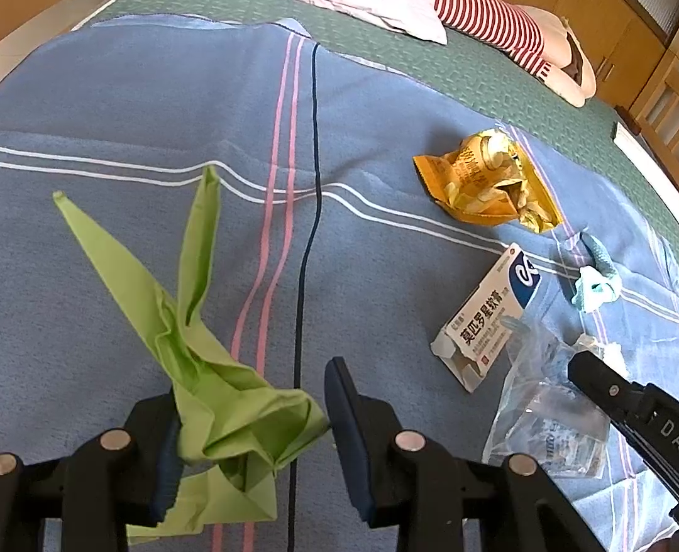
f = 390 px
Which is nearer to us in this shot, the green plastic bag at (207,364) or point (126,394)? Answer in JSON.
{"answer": "green plastic bag at (207,364)"}

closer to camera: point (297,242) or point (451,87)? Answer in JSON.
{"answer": "point (297,242)"}

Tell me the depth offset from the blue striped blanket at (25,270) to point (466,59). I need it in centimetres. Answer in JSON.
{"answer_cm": 50.6}

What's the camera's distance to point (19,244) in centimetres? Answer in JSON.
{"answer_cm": 17.0}

